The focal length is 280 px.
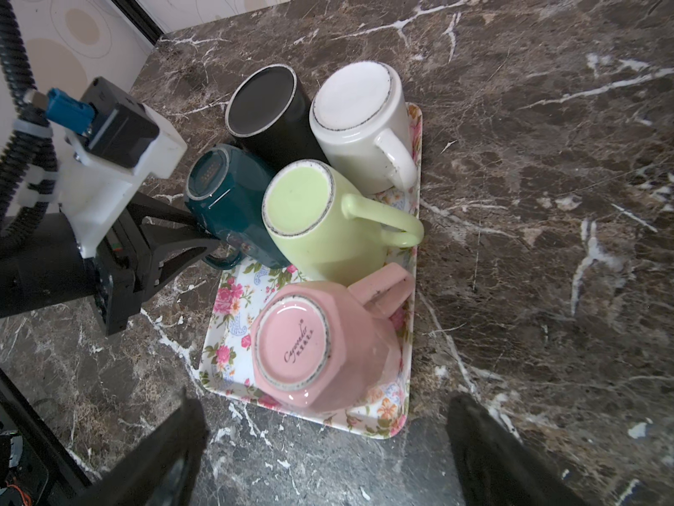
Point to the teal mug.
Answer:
(225,193)

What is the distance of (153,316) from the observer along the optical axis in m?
0.361

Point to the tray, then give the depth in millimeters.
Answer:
[230, 314], 313 millimeters

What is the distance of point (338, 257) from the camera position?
20.7cm

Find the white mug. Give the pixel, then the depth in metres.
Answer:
(353, 101), 0.234 metres

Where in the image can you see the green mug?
(300, 205)

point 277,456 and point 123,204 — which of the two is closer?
point 123,204

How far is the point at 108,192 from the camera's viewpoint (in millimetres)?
165

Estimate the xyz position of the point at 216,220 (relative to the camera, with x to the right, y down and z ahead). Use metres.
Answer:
(-0.100, -0.025, 0.230)

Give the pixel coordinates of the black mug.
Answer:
(261,101)

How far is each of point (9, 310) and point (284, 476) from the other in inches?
8.83

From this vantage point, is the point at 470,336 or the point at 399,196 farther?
the point at 399,196

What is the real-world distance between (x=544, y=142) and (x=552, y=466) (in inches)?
9.12

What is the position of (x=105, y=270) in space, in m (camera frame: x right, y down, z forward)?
(-0.146, 0.010, 0.172)

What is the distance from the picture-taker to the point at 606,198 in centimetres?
22.3

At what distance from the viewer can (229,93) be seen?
46.2cm

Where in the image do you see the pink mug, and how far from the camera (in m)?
(292, 341), 0.157 m

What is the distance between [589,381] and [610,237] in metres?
0.098

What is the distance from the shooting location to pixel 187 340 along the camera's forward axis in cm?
32.9

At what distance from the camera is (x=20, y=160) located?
128 millimetres

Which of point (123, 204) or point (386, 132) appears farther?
point (386, 132)

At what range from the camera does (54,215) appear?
176 mm

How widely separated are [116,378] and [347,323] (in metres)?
0.369
